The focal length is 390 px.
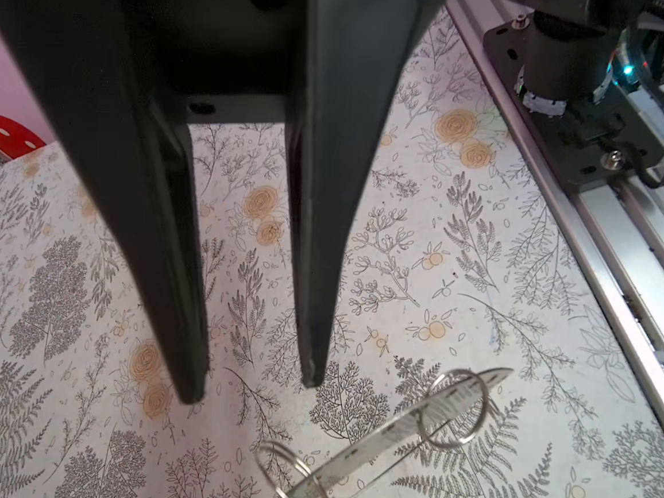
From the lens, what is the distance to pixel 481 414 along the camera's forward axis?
0.244 meters

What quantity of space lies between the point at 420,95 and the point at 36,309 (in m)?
0.474

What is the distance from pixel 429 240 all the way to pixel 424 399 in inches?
4.98

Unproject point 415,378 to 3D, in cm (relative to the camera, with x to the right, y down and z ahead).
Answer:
(6.0, 9.0, 27.5)

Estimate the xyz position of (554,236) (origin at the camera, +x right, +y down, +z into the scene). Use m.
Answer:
(0.170, -0.007, 0.304)

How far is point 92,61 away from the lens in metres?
0.067

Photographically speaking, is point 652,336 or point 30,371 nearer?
point 652,336

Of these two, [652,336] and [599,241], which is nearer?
[652,336]

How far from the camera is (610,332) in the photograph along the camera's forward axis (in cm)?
25.8

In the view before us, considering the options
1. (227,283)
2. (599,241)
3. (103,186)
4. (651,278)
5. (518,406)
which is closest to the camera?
(103,186)

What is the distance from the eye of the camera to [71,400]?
350 mm

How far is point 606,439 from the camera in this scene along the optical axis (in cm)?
22.7

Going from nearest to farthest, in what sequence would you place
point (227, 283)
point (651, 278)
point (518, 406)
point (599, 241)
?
point (518, 406) < point (651, 278) < point (599, 241) < point (227, 283)

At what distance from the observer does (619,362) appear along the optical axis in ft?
0.811

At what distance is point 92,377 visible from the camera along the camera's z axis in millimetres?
356

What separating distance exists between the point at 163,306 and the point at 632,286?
0.308m

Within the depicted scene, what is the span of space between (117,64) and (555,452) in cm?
28.0

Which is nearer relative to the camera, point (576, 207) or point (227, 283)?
point (576, 207)

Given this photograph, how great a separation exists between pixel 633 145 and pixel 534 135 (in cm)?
7.1

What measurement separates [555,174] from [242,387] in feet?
0.995

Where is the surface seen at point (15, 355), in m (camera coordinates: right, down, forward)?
(-0.343, 0.108, 0.399)

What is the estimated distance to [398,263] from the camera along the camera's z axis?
0.328 meters

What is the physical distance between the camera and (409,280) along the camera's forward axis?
1.040ft
